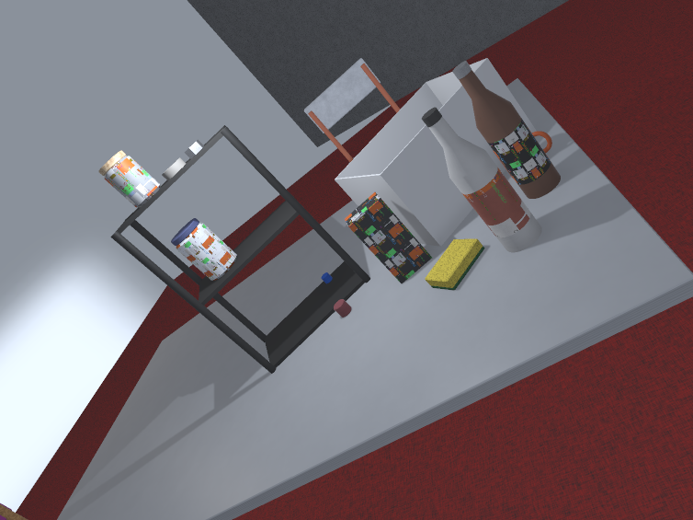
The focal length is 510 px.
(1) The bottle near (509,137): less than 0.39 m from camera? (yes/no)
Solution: no
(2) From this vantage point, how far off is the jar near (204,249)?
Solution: It's 1.216 m away.
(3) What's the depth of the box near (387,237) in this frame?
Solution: I'd estimate 1.109 m.
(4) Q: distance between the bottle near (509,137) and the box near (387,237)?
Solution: My estimate is 0.323 m.
